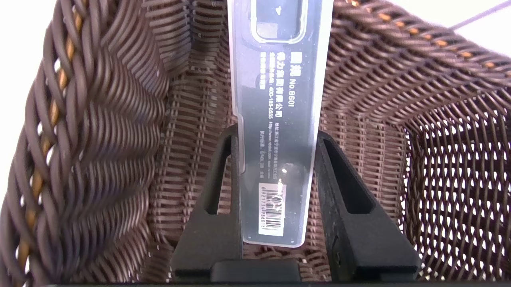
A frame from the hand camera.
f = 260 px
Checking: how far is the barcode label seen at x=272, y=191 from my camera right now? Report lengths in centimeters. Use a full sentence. From where the picture was taken, the barcode label seen at x=272, y=191 is about 16.8 cm away.
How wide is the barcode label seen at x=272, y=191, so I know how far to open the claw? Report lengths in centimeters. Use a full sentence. The width of the barcode label seen at x=272, y=191 is 1.8 cm.
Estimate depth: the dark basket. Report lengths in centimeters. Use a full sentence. In camera coordinates, the dark basket has a depth of 13.2 cm.
